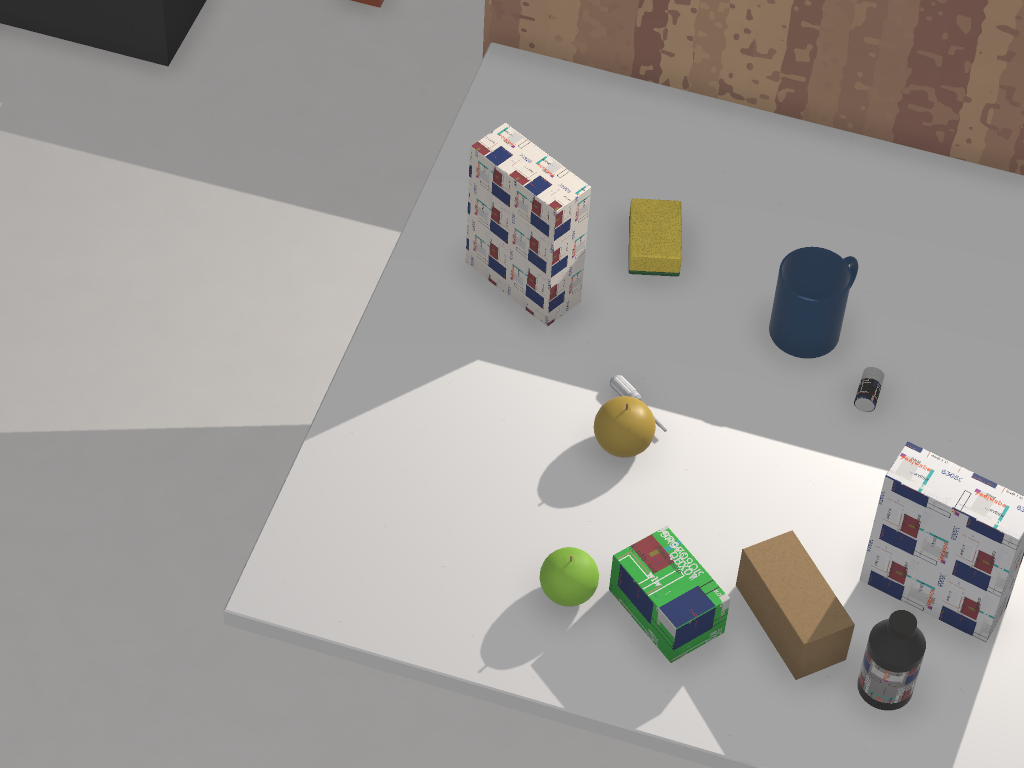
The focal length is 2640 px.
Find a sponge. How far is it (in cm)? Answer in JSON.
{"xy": [655, 237], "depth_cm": 325.3}
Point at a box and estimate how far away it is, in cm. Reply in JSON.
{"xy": [669, 594], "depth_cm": 288.0}
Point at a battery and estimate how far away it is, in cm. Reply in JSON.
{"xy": [869, 389], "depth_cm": 312.7}
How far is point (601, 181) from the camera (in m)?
3.358
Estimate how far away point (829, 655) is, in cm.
288.9
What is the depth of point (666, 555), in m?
2.912
